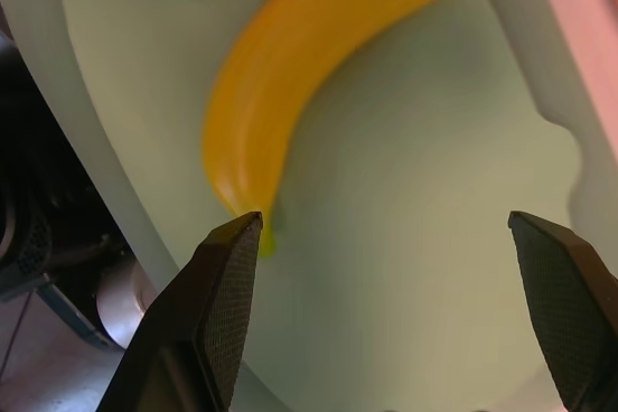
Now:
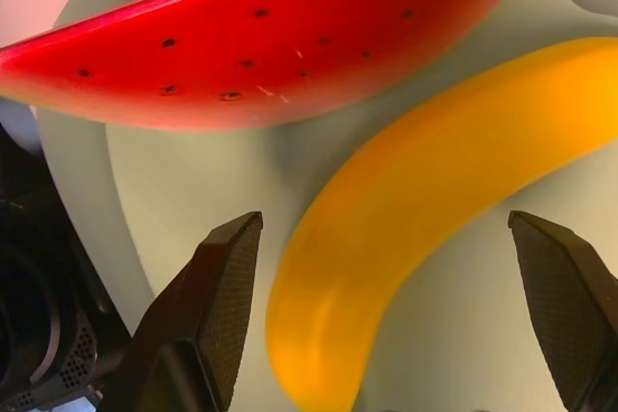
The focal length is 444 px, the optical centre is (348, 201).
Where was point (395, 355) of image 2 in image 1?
[303, 178]
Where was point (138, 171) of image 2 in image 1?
[85, 31]
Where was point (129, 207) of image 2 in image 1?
[78, 63]
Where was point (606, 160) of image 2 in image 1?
[455, 14]
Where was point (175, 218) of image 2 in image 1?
[119, 72]
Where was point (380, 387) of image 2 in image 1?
[291, 206]
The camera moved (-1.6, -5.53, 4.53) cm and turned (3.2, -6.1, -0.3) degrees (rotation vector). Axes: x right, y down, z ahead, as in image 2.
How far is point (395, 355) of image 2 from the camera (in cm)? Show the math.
Match in image 1: (303, 178)
Lens distortion: small
Without the rotation = (303, 178) rotated by (-3.2, 6.1, 0.3) degrees = (351, 203)
Parallax in y = 203 − 355 = -152 px
Pixels from centre = 203 − 201 = 2 px
Depth = (focal length × move down − pixels from centre × move ahead) ÷ parallax = (444 × (-5.53) − 2 × 4.53) ÷ (-152) = (-2455.32 − 9.06) ÷ (-152) = -2464.38 ÷ (-152) = 16.2 cm
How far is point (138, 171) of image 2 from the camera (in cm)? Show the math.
Match in image 1: (85, 31)
Lens distortion: small
Without the rotation = (85, 31) rotated by (-3.2, 6.1, 0.3) degrees = (150, 66)
Parallax in y = 66 − 171 = -105 px
Pixels from centre = 66 − 201 = -135 px
Depth = (focal length × move down − pixels from centre × move ahead) ÷ parallax = (444 × (-5.53) − (-135) × 4.53) ÷ (-105) = (-2455.32 − (-611.55)) ÷ (-105) = -1843.77 ÷ (-105) = 17.6 cm
